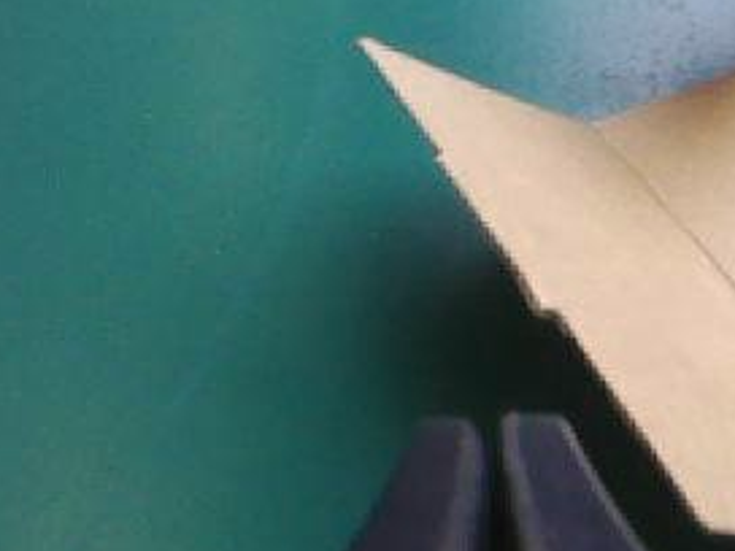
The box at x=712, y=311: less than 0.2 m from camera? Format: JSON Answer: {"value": false}
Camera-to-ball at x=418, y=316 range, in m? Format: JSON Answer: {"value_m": null}
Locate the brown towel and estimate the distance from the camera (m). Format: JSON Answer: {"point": null, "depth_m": null}
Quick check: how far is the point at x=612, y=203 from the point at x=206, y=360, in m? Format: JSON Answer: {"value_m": 0.125}
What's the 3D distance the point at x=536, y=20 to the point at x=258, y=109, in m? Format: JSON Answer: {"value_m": 0.115}
